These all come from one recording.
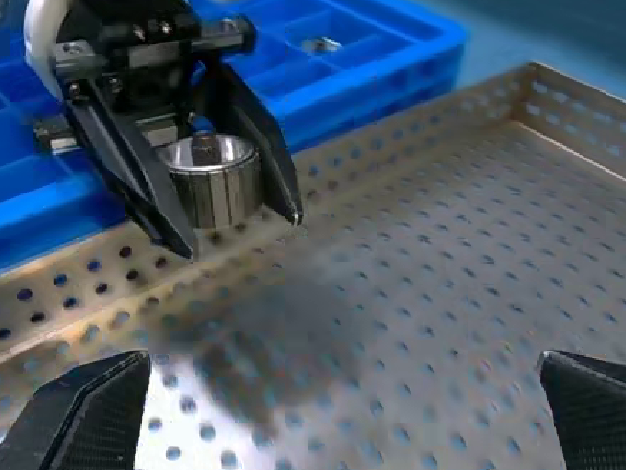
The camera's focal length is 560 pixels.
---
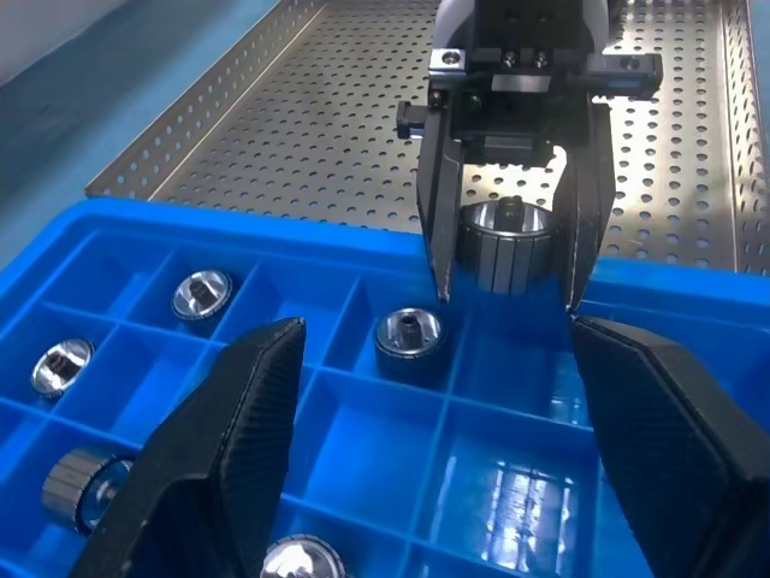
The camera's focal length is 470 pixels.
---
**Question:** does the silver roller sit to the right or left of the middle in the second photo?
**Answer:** Right.

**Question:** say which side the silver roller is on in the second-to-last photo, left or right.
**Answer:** Left.

